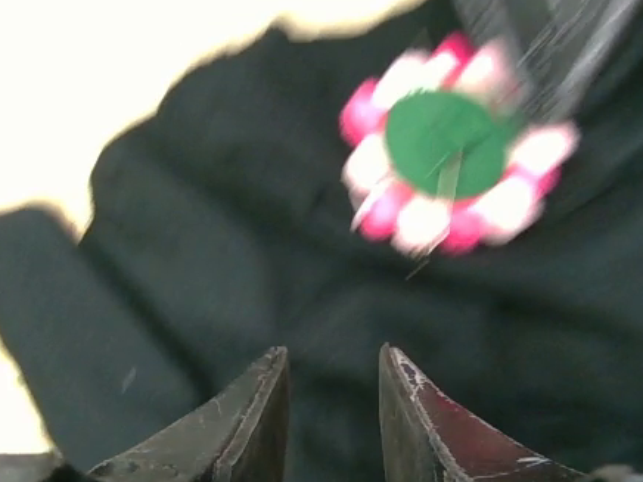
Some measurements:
the spot at pixel 193,327 observed depth	21.7 centimeters
the spot at pixel 454,429-the spot at pixel 9,249 closer to camera	The spot at pixel 454,429
measured depth of the spot at pixel 544,92	17.2 centimeters
the spot at pixel 454,217-the spot at pixel 43,357 closer to camera	The spot at pixel 454,217
the spot at pixel 245,136 distance from viewpoint	20.8 centimeters
